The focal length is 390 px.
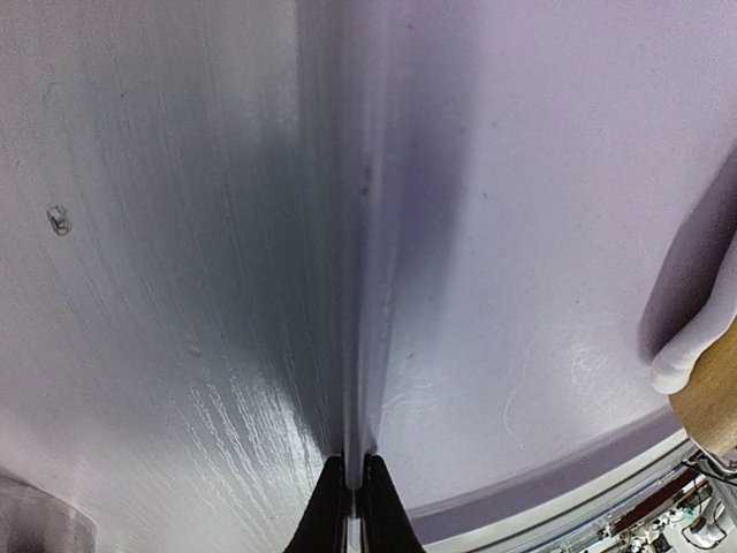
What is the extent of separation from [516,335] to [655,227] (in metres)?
0.042

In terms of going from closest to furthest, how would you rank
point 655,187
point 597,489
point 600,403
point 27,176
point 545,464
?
point 27,176 < point 655,187 < point 600,403 < point 545,464 < point 597,489

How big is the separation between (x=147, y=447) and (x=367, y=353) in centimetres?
5.7

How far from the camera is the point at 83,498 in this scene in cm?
8.9

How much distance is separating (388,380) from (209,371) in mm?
35

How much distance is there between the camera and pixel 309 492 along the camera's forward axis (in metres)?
0.103

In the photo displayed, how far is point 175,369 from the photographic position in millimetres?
63

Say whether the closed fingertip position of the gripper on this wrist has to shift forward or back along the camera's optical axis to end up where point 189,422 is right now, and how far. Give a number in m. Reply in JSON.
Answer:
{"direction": "back", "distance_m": 0.021}

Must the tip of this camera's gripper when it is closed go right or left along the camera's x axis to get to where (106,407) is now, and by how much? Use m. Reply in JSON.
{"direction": "left", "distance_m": 0.052}

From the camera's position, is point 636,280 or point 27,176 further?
point 636,280

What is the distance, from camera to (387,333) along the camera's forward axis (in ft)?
0.225

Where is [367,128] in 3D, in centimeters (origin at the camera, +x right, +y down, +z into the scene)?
(0.1, -1.7, 4.7)

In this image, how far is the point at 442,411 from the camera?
0.295ft

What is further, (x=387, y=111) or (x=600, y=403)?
(x=600, y=403)

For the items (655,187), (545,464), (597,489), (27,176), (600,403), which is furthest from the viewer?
(597,489)

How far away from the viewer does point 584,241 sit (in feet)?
0.220

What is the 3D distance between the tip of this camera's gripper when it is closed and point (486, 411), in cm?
3.6

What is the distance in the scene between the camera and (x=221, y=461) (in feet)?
0.276

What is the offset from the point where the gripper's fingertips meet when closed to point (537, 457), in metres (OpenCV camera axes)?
(0.071, 0.023, 0.039)

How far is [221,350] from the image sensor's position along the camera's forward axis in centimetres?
6.2

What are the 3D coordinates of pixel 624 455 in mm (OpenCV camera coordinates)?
(137, 96, 155)

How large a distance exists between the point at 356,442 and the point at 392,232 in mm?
56

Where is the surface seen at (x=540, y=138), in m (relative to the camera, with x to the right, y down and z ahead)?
(0.027, -0.020, 0.052)

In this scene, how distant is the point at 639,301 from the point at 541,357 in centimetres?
3.3

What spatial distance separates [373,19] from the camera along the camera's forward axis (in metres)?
0.038

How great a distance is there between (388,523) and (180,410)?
46 mm

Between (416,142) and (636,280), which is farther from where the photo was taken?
(636,280)
